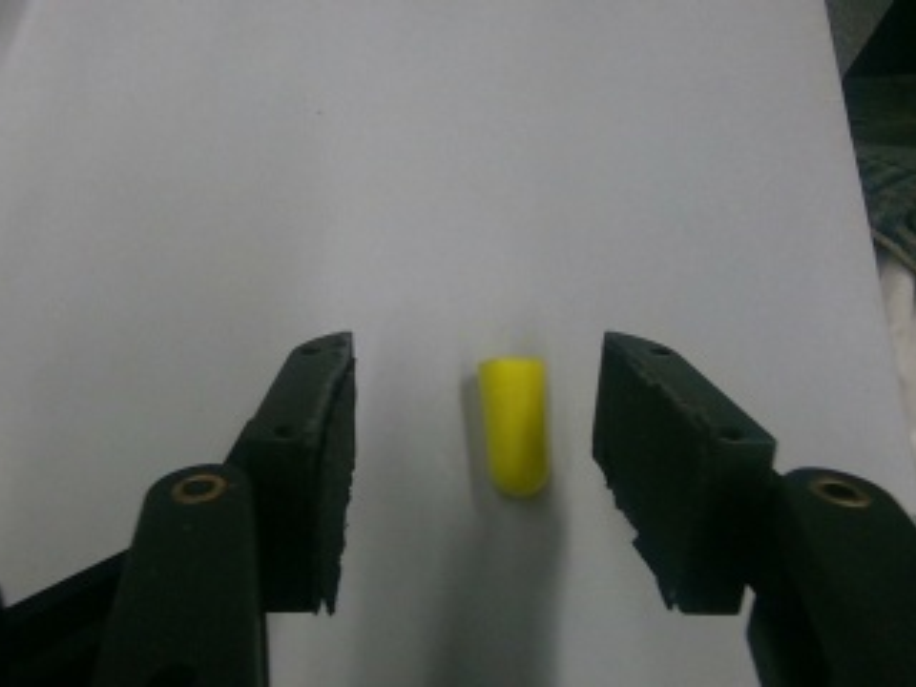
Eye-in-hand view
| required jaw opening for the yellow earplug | 0.011 meters |
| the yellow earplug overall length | 0.025 meters |
